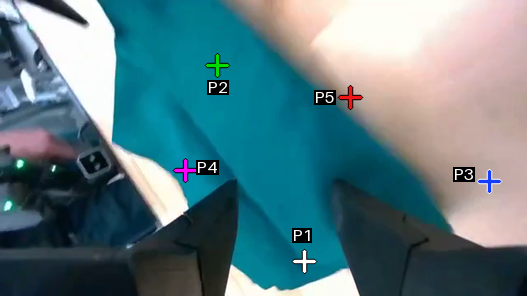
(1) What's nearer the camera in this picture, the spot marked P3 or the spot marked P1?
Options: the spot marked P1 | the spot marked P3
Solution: the spot marked P3
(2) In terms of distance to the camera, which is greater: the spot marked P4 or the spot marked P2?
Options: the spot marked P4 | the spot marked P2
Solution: the spot marked P4
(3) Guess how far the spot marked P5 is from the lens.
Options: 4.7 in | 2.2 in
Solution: 4.7 in
